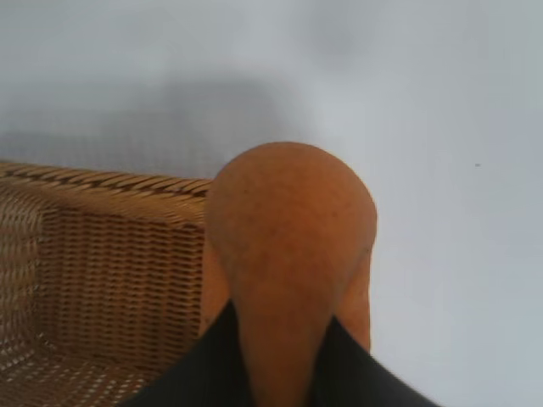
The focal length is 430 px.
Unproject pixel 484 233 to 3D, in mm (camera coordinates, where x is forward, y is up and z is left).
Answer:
(284, -23, -137)

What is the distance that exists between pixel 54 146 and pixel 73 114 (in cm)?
3.3

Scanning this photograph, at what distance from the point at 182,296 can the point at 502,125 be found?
0.254m

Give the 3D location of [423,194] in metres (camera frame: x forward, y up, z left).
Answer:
(0.293, 0.002, -0.101)

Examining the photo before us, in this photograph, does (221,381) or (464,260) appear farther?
(464,260)

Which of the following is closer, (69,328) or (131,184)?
(131,184)

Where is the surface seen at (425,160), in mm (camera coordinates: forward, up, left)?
(294, 26, -102)

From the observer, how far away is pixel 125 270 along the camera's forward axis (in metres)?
0.344

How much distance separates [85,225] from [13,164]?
3.26 inches

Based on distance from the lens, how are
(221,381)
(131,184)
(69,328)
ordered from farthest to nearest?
(69,328) > (131,184) > (221,381)

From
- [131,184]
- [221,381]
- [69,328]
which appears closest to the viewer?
[221,381]

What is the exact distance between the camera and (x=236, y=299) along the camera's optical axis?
0.098 meters

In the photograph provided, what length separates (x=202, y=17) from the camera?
33.9cm

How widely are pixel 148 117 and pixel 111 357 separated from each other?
19.5cm

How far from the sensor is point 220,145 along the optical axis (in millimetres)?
330

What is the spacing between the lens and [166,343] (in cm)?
33.1

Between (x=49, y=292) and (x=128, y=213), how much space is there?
10.9 centimetres

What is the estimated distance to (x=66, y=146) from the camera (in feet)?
1.221

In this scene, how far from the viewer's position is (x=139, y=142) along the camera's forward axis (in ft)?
1.153

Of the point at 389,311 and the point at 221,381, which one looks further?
the point at 389,311

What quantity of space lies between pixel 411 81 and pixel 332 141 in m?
0.067

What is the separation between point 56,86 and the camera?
0.376m

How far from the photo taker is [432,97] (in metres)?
0.294
